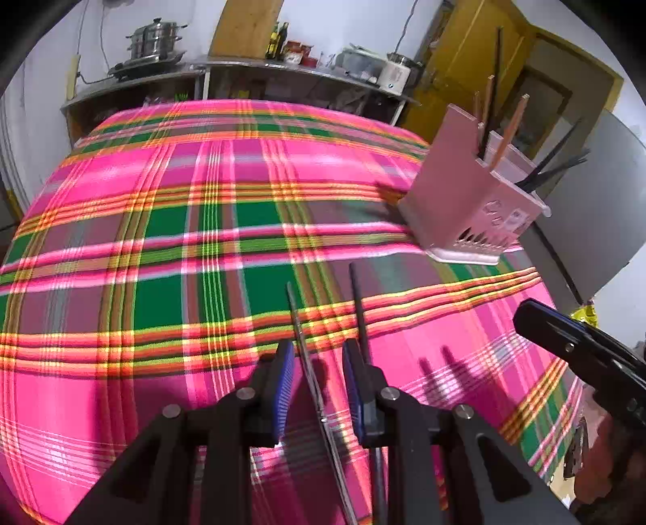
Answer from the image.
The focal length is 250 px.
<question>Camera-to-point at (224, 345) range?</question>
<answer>About 5.4 inches</answer>
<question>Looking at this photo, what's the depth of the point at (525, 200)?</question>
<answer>About 7.1 inches</answer>
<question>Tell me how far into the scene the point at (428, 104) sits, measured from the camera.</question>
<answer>About 45.0 inches</answer>
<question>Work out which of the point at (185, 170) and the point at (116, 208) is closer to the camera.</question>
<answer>The point at (116, 208)</answer>
